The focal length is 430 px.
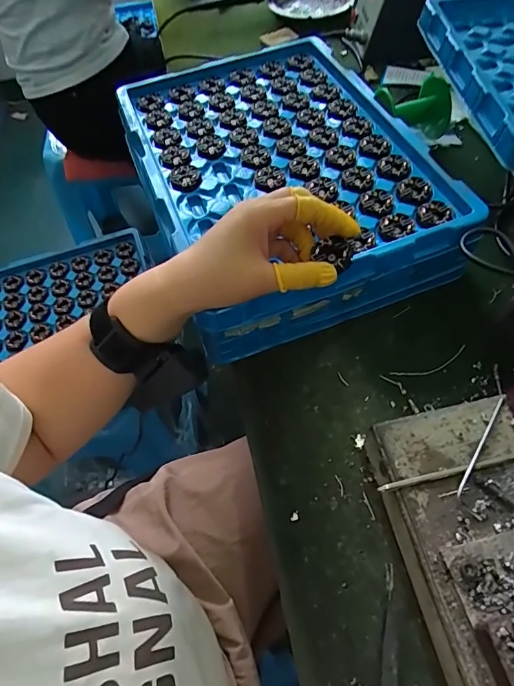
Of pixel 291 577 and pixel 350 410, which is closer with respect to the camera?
pixel 291 577

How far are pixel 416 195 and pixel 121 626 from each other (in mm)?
405

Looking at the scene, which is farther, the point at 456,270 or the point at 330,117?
the point at 330,117

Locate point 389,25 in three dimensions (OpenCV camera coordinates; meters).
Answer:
(0.187, -0.448, 0.599)

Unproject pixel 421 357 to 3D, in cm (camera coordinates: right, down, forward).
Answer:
(14.9, 1.3, 38.5)

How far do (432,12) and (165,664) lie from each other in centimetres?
62.8

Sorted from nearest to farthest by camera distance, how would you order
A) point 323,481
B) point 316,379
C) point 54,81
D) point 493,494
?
point 493,494, point 323,481, point 316,379, point 54,81

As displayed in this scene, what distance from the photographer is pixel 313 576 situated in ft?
0.991

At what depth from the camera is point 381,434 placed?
303 millimetres

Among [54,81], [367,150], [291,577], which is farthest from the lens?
[54,81]

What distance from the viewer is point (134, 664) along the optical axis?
0.714 ft

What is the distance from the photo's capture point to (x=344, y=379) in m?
0.380

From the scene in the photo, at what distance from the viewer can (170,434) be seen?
2.840 feet

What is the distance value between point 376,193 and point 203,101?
249 mm

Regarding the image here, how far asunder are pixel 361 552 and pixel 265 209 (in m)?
0.254

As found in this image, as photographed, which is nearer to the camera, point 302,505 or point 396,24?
point 302,505

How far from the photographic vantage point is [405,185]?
41.0 centimetres

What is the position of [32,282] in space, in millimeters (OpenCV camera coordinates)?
(-374, -100, 710)

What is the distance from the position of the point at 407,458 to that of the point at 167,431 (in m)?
0.648

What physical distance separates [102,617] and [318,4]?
894mm

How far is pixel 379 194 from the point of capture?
1.332 ft

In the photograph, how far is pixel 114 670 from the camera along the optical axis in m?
0.209

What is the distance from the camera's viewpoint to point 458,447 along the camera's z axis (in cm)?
29.3
